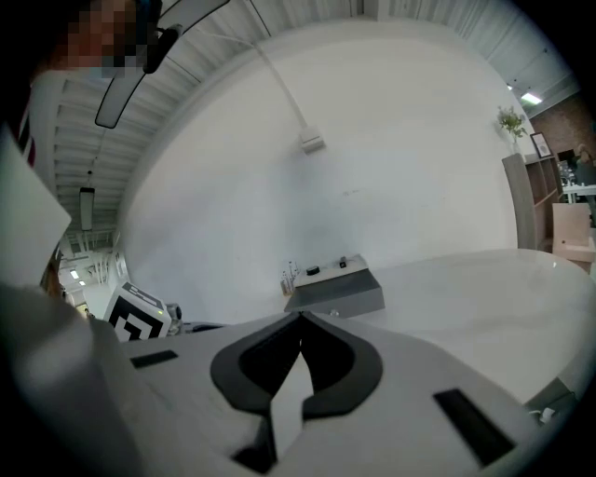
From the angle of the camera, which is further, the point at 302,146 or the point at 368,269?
the point at 302,146

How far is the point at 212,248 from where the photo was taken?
693 mm

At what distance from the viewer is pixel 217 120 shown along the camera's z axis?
24.09 inches

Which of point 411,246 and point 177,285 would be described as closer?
point 411,246

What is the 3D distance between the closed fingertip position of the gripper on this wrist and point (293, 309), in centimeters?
24.0

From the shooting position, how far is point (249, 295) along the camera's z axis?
0.662 m

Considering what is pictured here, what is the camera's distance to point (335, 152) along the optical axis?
1.597ft

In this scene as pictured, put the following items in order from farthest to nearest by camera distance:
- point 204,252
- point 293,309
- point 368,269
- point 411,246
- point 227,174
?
point 204,252
point 227,174
point 411,246
point 368,269
point 293,309

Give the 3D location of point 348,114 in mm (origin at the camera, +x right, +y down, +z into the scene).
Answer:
(202, -521, 448)

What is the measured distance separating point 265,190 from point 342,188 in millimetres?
317

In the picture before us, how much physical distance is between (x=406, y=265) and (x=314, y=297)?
382mm

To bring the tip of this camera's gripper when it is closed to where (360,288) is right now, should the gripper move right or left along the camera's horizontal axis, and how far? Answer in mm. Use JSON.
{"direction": "right", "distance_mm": 147}

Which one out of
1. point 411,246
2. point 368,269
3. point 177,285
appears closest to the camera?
point 368,269

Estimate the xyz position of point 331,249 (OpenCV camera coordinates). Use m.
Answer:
(0.122, 0.035, 0.537)

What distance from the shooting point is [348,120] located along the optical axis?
1.486ft

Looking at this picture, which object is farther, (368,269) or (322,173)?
(322,173)

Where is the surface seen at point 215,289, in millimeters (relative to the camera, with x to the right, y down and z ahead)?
(-490, 286, 725)

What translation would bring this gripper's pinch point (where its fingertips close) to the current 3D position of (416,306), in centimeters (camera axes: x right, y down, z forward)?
(25.9, 8.9, 12.8)

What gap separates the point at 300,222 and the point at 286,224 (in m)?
0.060

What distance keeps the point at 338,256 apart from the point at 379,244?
0.533 feet

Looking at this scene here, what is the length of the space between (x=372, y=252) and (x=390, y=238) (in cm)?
8.3

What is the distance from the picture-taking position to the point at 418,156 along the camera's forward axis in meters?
0.401

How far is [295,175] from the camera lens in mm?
539

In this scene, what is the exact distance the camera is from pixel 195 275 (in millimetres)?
769

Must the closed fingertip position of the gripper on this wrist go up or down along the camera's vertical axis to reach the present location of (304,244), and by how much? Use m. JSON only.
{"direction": "up", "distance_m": 0.035}

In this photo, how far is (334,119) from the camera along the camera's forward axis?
0.467 meters

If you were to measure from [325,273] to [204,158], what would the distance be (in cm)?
88.8
